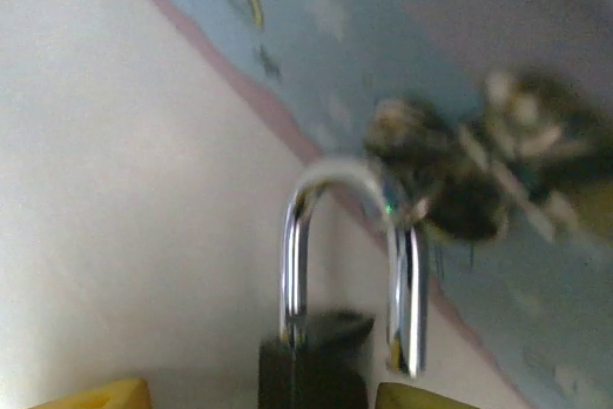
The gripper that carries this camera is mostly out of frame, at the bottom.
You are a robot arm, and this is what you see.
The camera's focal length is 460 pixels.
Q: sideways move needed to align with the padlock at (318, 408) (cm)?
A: 1.0 right
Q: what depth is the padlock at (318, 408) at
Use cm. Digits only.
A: 8.5
